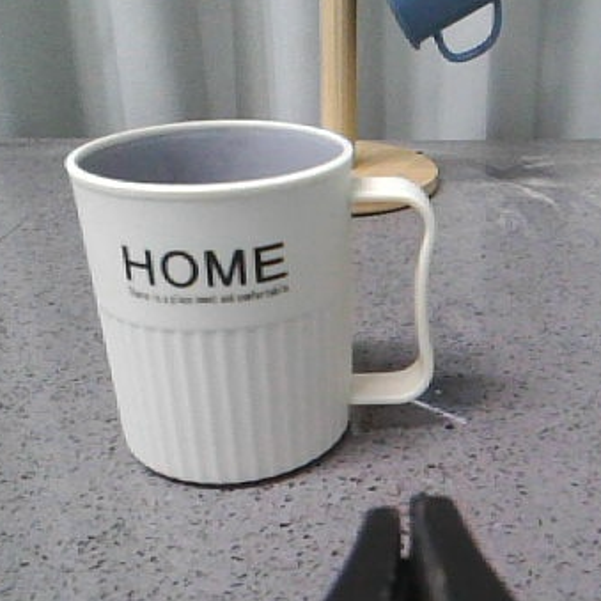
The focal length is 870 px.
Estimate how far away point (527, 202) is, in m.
0.535
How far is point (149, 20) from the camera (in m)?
0.665
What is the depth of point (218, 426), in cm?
26.2
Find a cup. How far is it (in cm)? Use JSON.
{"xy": [213, 220], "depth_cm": 23.0}
